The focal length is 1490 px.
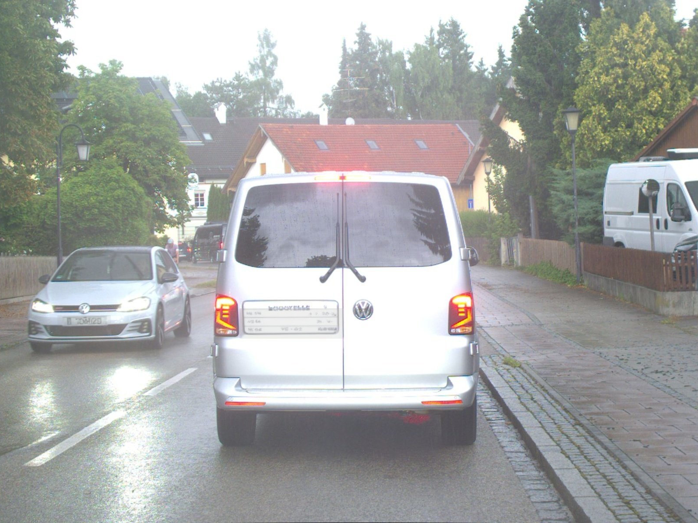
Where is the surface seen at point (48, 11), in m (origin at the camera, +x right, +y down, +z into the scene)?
(-6.28, -5.18, 31.23)

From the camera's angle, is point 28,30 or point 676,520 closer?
point 676,520

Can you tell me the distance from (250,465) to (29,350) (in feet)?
38.5

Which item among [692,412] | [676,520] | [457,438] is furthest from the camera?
[692,412]

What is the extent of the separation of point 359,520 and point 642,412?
433 centimetres

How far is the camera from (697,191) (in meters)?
29.1

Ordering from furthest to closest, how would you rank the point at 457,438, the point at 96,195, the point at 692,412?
1. the point at 96,195
2. the point at 692,412
3. the point at 457,438

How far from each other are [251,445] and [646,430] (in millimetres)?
2893

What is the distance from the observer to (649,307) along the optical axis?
2674 centimetres

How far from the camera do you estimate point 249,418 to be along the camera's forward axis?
9.83 meters

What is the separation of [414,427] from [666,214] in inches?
651

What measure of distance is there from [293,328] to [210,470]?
108cm

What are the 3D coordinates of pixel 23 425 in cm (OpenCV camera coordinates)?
(-265, 133, 1220)

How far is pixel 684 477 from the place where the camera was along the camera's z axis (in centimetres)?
859

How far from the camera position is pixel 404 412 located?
978cm

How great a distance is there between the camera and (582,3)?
136 feet

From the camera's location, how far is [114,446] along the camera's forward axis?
1092 cm

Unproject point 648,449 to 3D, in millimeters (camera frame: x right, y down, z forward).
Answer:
(1999, 1246, 9962)

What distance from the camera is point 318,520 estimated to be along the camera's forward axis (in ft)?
26.2

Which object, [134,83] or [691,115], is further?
[134,83]

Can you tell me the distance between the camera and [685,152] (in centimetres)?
3059

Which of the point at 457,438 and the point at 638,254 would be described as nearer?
the point at 457,438

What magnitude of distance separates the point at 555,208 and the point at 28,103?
727 inches
